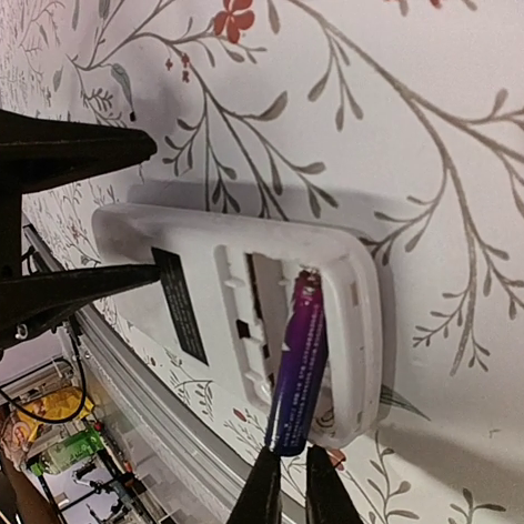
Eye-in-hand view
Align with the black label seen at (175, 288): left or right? left
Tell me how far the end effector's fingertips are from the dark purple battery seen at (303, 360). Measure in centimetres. 3.6 cm
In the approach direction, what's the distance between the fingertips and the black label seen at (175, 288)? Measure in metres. 0.031 m
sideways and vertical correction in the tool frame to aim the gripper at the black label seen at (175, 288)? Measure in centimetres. left by 3.3 cm, up by 3.6 cm
